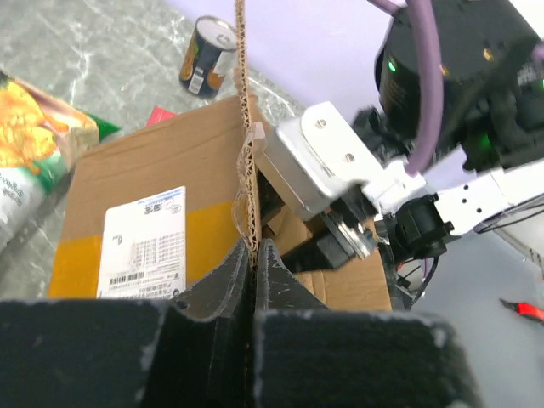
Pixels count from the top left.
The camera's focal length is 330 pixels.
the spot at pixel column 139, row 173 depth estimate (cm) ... 21.7
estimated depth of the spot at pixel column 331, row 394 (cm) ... 2.9
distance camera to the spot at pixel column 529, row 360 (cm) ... 65.1
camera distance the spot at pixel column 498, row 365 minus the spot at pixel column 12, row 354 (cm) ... 57.3
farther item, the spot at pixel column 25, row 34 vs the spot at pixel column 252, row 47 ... spot at pixel column 252, row 47
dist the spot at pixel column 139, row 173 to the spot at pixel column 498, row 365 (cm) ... 70.8
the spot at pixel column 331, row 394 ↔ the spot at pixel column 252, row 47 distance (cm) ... 78.0
